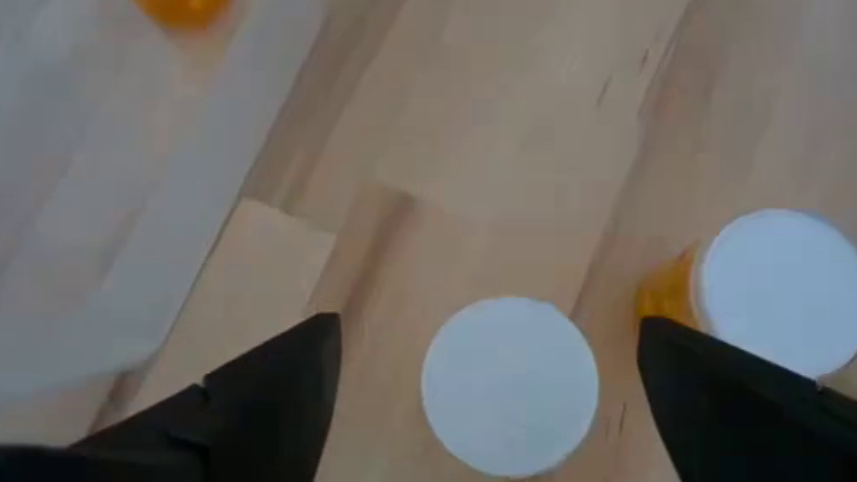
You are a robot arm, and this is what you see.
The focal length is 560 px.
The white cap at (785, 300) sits 8.7 cm from the gripper's fingertips.
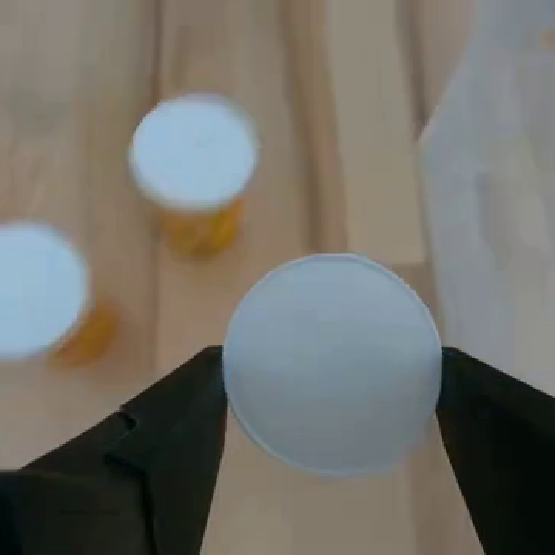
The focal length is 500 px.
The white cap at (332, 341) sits 0.9 cm from the gripper's fingertips.
